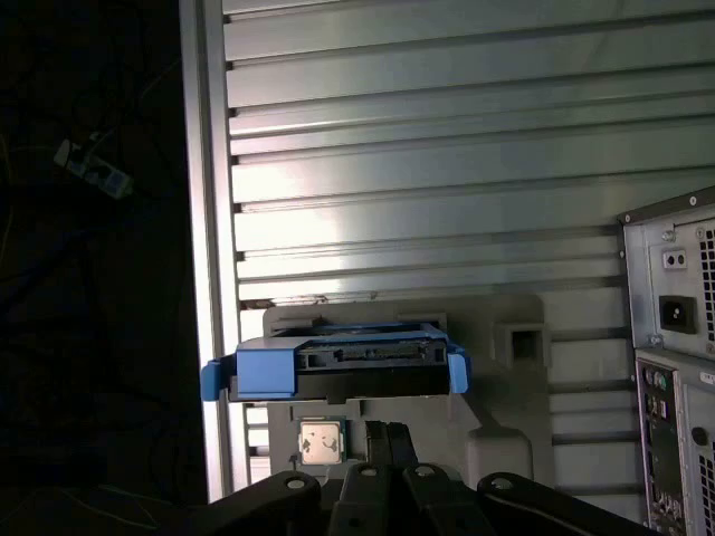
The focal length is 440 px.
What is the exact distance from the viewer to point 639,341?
1.063 ft

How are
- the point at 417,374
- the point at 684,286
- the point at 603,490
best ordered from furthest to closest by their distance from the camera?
the point at 603,490 → the point at 684,286 → the point at 417,374

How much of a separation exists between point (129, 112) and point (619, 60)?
126.7cm

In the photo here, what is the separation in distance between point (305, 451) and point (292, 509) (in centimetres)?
25.0

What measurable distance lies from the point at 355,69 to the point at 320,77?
3.0 cm

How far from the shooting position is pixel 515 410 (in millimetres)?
337

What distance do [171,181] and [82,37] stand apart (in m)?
0.496

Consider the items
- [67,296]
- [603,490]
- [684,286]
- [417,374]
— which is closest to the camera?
[417,374]

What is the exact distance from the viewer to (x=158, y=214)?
48.26 inches

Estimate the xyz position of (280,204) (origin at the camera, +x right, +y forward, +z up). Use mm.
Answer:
(-62, 360, 56)

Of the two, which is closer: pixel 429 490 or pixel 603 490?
pixel 429 490

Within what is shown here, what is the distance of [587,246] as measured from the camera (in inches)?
13.39

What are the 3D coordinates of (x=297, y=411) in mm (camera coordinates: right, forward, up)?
(-46, 339, -106)

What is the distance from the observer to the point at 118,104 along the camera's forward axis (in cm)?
123.7

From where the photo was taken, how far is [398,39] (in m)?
0.354

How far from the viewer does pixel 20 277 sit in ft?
4.052

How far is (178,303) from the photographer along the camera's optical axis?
121.8cm

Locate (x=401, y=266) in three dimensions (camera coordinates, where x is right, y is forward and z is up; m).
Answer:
(0.035, 0.352, 0.006)

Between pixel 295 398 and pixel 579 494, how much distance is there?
267mm

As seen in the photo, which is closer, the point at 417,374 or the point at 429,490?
the point at 429,490

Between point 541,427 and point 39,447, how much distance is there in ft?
4.691

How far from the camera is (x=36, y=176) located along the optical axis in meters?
1.239

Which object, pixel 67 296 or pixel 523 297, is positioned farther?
pixel 67 296
